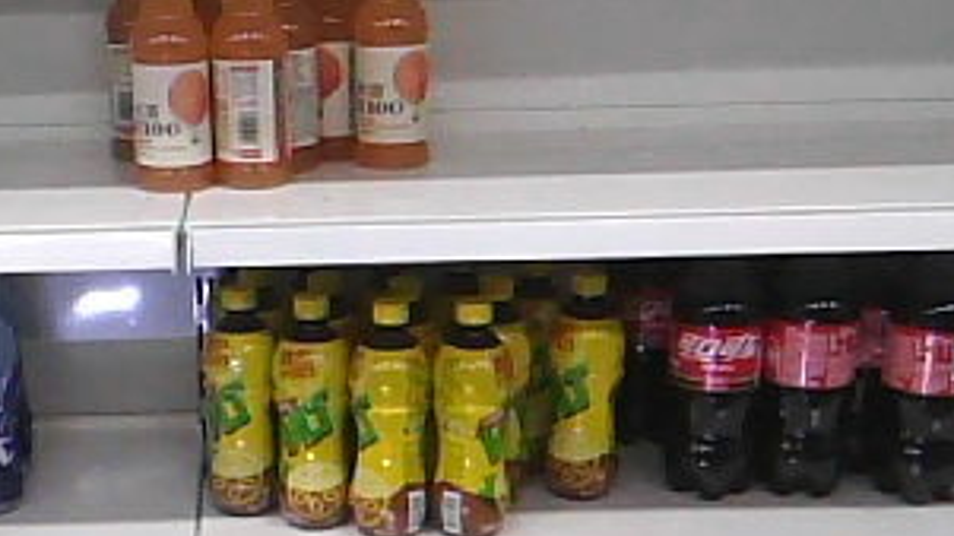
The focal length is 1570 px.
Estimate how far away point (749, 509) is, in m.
1.371
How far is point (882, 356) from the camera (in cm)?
136.0
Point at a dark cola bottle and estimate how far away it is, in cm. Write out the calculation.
Pixel: (721, 325)
Endpoints: (670, 376), (755, 383)
Size in the image = √((755 - 670)² + (383 - 376)²) = 85 px
True size ≈ 7.1 cm
Distance from the camera = focal length · true size / size in the image = 1570 · 7.1 / 85 = 131.1 cm
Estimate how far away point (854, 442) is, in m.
1.404
